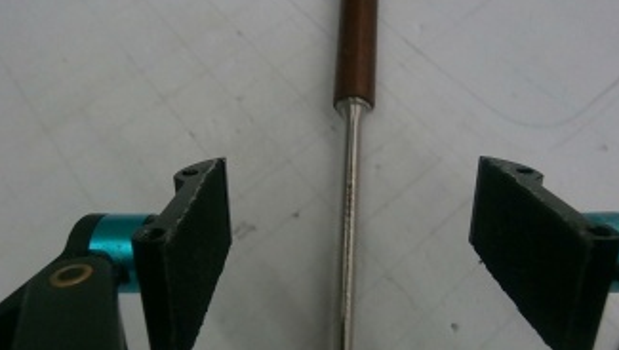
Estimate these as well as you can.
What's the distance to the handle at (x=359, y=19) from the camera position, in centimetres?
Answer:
17.9 centimeters
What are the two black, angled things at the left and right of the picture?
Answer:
Gripper fingers
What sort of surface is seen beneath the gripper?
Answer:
A scuffed, whitish flat surface
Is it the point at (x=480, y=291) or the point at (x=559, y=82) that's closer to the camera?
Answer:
the point at (x=480, y=291)
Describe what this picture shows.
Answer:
A black robot gripper with teal parts is open on either side of a thin metal rod with a brown handle, over a scuffed white surface.
